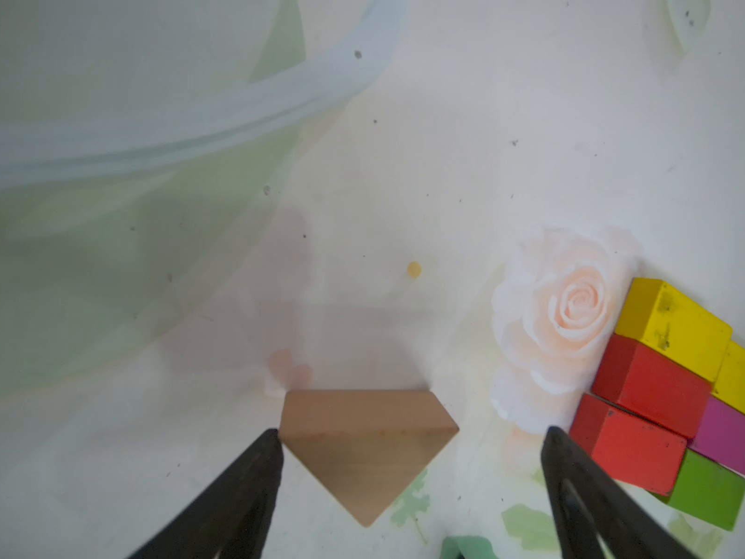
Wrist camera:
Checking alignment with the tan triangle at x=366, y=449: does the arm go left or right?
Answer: Left
